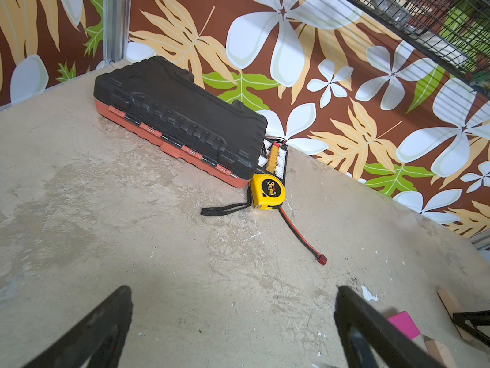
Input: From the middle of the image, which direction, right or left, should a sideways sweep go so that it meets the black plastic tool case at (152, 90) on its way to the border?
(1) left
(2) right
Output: 1
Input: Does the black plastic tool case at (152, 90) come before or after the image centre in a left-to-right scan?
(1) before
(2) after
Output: 1
